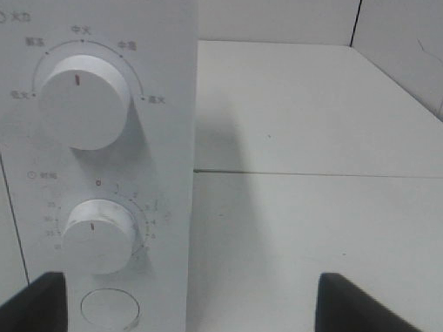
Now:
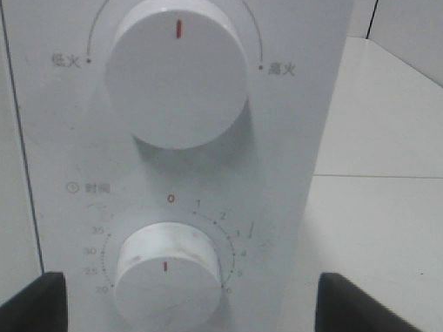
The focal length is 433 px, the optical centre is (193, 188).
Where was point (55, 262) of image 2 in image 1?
[25, 226]
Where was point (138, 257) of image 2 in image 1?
[75, 220]
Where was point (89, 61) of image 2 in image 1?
[34, 95]
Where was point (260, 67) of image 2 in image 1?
[142, 98]
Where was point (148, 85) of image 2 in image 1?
[65, 111]
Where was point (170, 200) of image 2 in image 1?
[98, 184]
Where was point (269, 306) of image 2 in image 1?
[178, 260]
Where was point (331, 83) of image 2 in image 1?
[191, 107]
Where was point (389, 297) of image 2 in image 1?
[312, 269]
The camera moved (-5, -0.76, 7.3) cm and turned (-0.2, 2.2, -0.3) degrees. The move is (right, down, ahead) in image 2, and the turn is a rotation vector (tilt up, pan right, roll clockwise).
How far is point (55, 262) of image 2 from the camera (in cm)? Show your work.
Same point in image 1: (25, 226)
Lens distortion: small
Corrected for the turn = (25, 226) rotated by (0.2, -2.2, 0.3) degrees = (5, 224)
Disparity in x = 5 - 55 = -50 px
Pixels from centre = 5 - 193 = -188 px
Depth = (focal length × move right - pixels from centre × move ahead) / disparity = (433 × (-5) - (-188) × 7.3) / (-50) = (-2165 - (-1372.4)) / (-50) = -792.6 / (-50) = 15.9 cm
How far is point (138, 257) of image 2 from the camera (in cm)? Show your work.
Same point in image 1: (75, 220)
Lens distortion: small
Corrected for the turn = (75, 220) rotated by (0.2, -2.2, 0.3) degrees = (57, 218)
Disparity in x = 57 - 138 = -81 px
Pixels from centre = 57 - 193 = -136 px
Depth = (focal length × move right - pixels from centre × move ahead) / disparity = (433 × (-5) - (-136) × 7.3) / (-81) = (-2165 - (-992.8)) / (-81) = -1172.2 / (-81) = 14.5 cm
